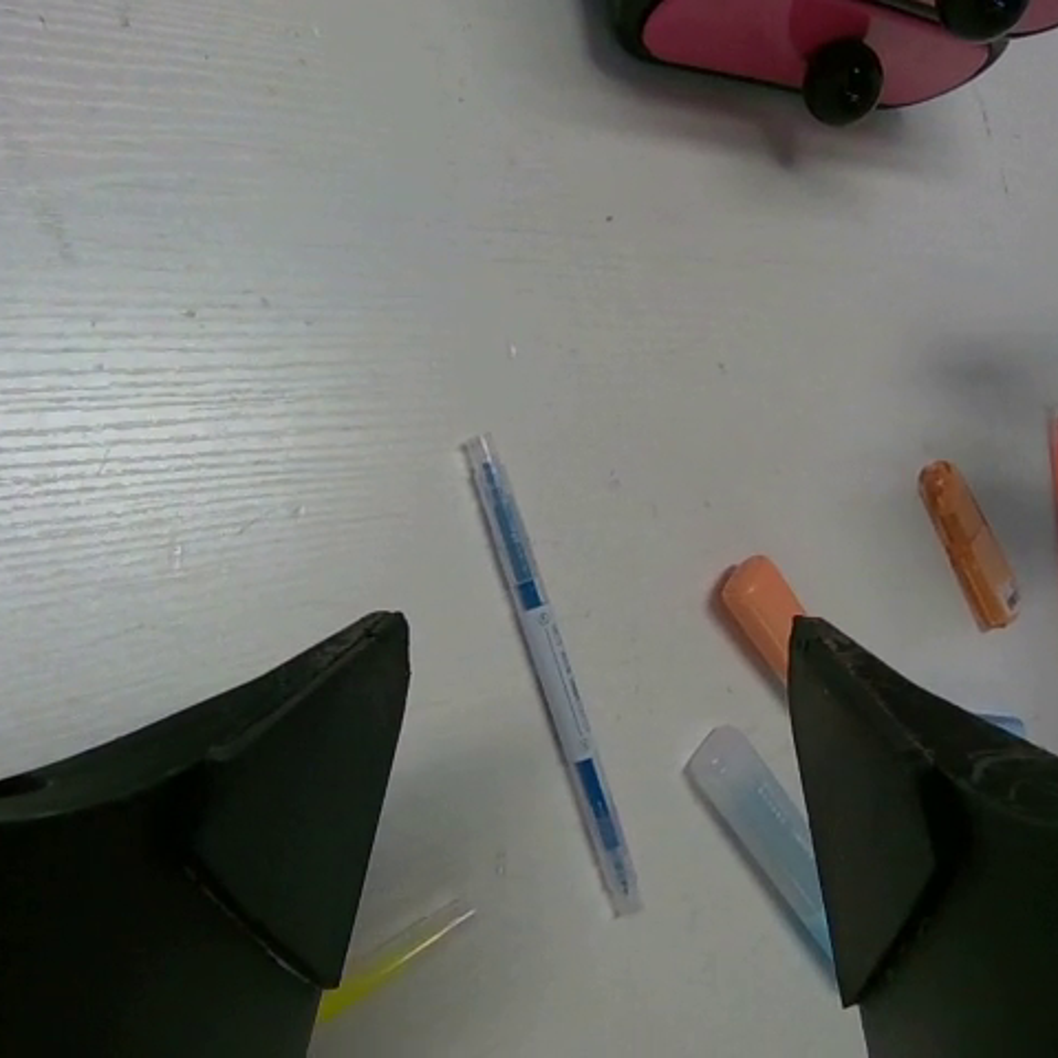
The width of the black knob at pixel (845, 71) is 29 millimeters.
Comparing how far the black knob at pixel (845, 71) and the light blue marker at pixel (492, 483) are from the camera, the nearer is the light blue marker.
